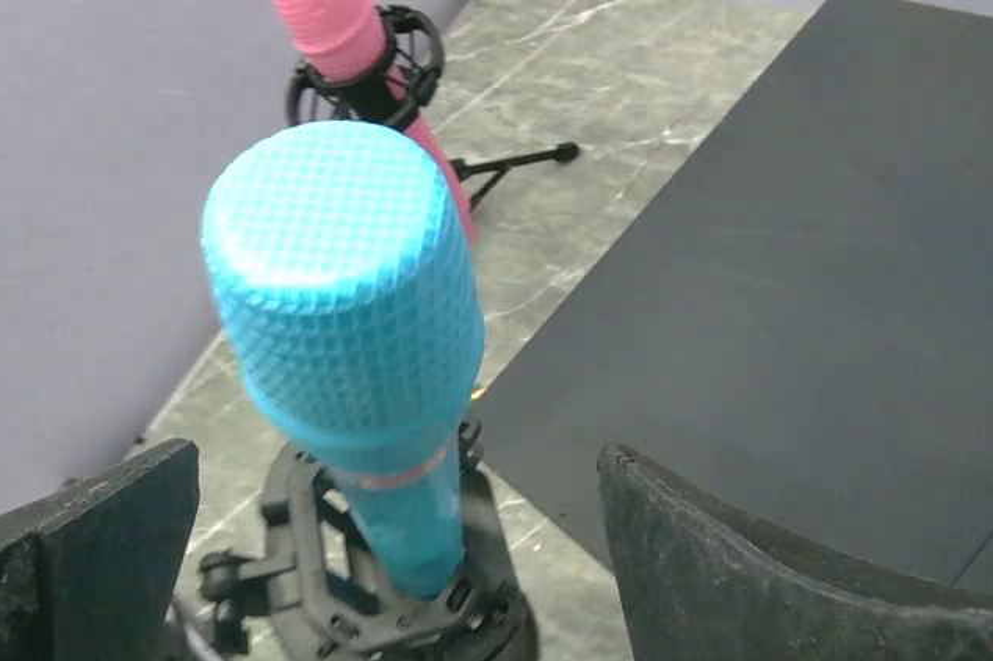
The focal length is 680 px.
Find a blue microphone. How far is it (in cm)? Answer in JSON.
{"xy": [332, 226], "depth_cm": 9.3}
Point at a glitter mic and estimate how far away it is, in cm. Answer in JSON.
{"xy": [342, 35], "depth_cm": 33.3}
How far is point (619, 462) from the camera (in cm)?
13.5
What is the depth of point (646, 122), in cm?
58.4
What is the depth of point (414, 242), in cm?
9.3
